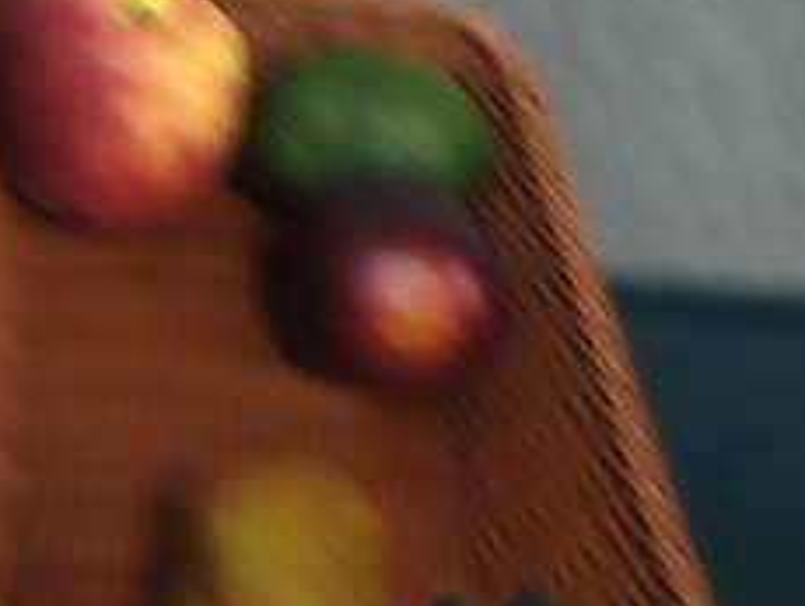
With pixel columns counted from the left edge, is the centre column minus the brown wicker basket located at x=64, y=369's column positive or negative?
Positive

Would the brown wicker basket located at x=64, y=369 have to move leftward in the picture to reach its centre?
No

